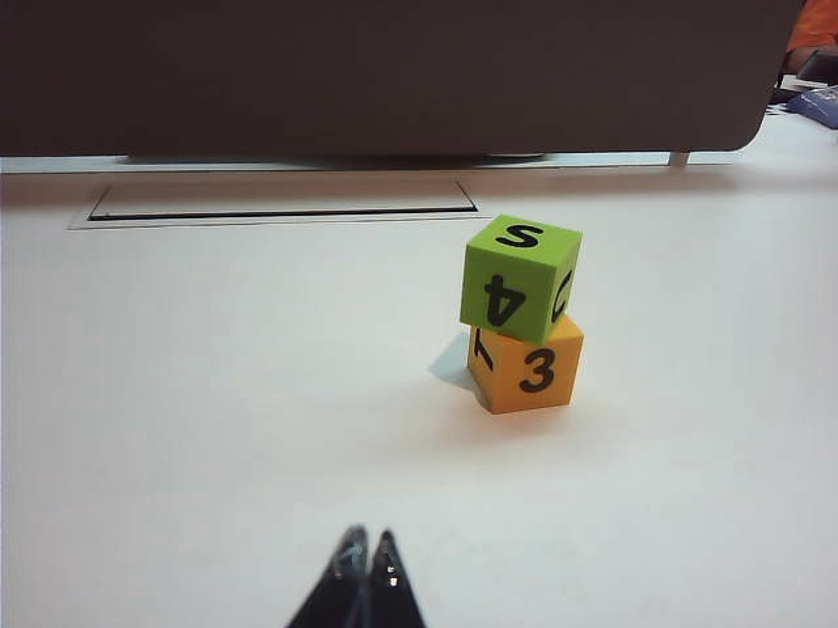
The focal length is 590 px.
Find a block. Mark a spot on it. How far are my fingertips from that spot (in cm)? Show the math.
Where the fingertips would meet: pixel (371, 553), depth ≈ 9.5 cm
Block: pixel (519, 268), depth ≈ 31.0 cm
Ahead = object depth − fingertip depth = 31.0 − 9.5 = 21.5 cm
Right of the fingertips ≈ 5.6 cm
Down from the fingertips ≈ -6.2 cm
Straight-line distance = √(ahead² + right² + down²) = √(21.5² + 5.6² + (-6.2)²) = 23.1 cm
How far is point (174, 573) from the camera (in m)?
0.254
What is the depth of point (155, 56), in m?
0.596
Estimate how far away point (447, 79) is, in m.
0.669
